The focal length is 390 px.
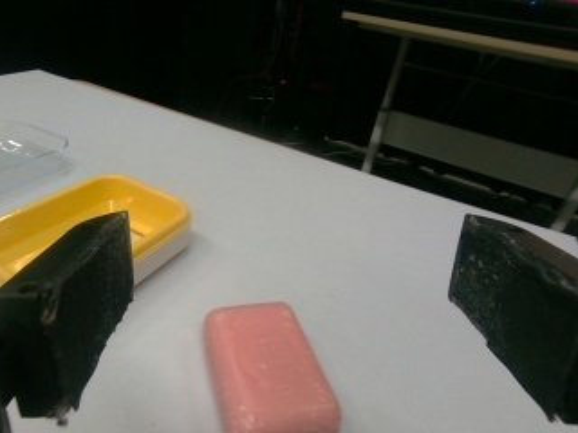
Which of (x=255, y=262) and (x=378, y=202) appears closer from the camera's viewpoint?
(x=255, y=262)

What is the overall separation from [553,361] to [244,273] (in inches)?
9.27

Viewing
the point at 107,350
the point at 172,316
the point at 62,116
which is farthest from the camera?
the point at 62,116

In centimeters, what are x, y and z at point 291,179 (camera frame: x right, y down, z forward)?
(0.2, -4.1, 43.9)

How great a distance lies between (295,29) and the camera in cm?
189.6

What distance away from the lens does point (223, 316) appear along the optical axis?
0.213 metres

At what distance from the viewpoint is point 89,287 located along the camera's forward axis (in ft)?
0.231

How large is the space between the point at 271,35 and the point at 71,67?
3.110 feet

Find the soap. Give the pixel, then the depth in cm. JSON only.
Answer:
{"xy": [271, 368], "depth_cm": 19.0}

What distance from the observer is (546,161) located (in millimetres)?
1607

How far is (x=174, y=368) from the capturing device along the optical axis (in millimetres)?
213

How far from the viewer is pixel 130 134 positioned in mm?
473

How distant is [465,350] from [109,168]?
35.3 centimetres

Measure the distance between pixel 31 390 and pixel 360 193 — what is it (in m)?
0.399

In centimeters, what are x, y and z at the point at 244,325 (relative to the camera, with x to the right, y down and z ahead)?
(-2.4, 5.9, 21.0)

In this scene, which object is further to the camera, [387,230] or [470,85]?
[470,85]

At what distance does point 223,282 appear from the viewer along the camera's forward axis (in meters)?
0.279

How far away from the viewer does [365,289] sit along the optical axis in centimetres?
30.3
